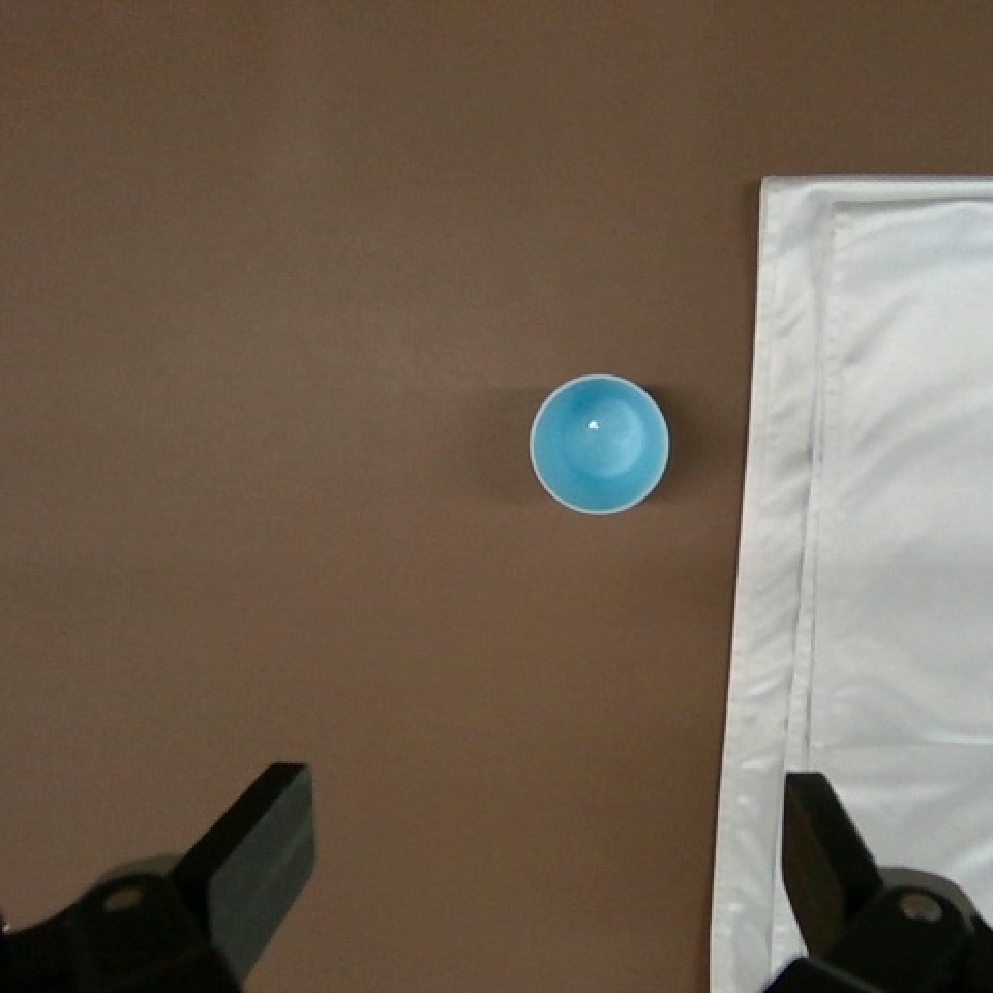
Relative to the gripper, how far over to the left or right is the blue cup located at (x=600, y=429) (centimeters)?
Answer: right: 1.0 cm
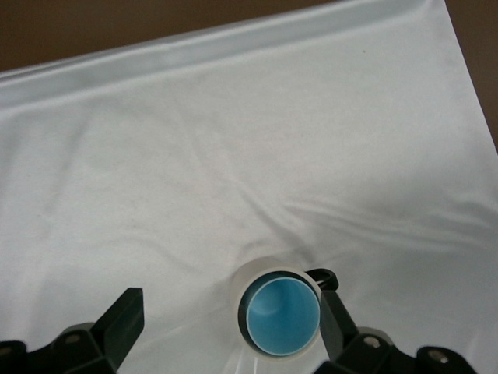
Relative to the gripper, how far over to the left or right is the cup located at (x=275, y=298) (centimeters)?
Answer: right: 3.7 cm
